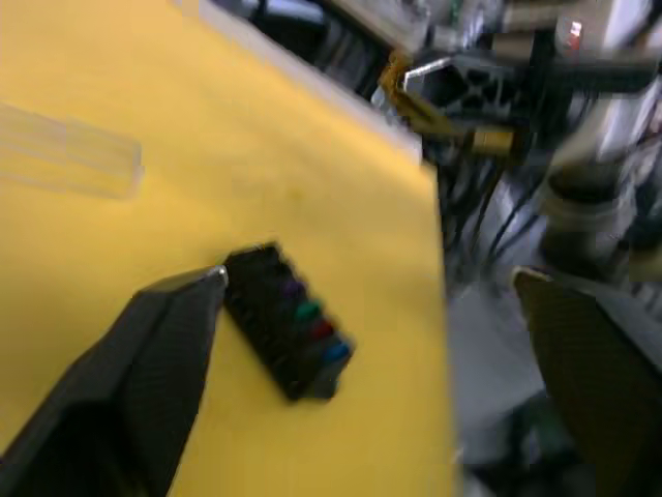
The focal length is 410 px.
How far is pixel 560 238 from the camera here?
344 mm

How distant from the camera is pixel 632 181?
0.29m

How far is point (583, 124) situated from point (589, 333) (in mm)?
140

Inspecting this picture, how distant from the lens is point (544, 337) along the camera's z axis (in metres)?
0.09

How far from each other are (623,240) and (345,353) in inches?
11.08

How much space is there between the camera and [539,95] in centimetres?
16.1

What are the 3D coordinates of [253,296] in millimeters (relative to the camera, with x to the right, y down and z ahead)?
(-44, 30, 239)

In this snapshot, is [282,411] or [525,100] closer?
[525,100]

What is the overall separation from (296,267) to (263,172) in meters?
0.12

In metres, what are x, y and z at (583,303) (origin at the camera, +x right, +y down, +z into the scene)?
(0.047, 0.011, 0.074)

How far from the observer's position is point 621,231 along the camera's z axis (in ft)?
1.07

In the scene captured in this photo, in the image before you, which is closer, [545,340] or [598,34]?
[545,340]

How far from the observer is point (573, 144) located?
182 mm

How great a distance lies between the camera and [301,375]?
8.72 inches

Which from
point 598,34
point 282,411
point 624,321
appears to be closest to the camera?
point 624,321

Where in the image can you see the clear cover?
(64, 155)

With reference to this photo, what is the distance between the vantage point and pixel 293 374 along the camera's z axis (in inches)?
8.77

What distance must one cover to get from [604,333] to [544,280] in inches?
0.88
